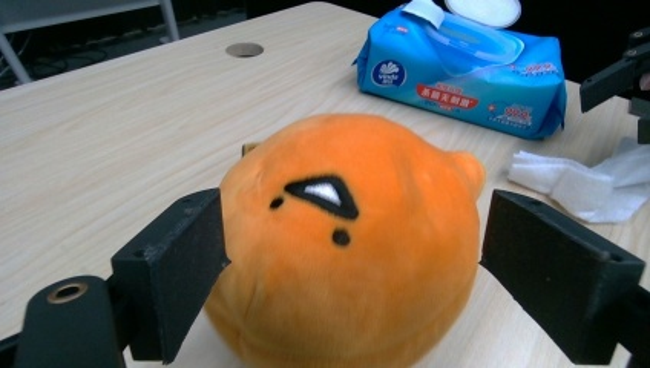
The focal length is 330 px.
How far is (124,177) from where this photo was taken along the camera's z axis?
261 mm

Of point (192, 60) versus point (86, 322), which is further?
point (192, 60)

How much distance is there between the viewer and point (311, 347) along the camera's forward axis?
0.103 m

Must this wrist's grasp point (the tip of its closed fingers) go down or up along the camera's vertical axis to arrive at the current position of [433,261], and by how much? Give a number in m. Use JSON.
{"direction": "down", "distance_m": 0.019}

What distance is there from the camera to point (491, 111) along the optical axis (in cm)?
32.3

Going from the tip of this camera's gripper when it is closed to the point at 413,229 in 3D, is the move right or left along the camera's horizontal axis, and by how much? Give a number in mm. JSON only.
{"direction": "right", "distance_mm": 21}

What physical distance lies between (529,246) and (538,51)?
0.341 meters

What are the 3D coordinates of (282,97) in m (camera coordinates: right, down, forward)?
(-0.046, -0.094, 0.361)

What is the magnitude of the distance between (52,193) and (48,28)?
7.246 ft

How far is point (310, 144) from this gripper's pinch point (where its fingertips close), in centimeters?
3.4

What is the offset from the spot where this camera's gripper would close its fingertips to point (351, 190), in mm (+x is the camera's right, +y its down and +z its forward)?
(0, -5, 3)

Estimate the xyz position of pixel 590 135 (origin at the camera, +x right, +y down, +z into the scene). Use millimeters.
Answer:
(277, -51, 344)

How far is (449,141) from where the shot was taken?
1.051 feet

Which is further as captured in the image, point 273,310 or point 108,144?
point 108,144

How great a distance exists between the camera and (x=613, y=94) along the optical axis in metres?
0.250

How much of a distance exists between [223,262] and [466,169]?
132mm

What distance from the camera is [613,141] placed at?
0.337 m

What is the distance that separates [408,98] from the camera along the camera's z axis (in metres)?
0.351

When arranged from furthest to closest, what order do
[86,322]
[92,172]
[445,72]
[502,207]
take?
[445,72] → [92,172] → [502,207] → [86,322]

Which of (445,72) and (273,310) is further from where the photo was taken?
(445,72)

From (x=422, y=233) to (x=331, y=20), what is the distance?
20.06 inches

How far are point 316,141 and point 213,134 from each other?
7.96 inches

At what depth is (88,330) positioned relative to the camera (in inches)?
1.86

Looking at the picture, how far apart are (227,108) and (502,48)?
0.947 ft

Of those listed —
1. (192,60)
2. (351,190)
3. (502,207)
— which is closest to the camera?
(502,207)

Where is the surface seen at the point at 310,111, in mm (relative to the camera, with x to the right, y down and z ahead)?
(-15, -76, 345)

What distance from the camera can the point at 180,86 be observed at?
366 millimetres
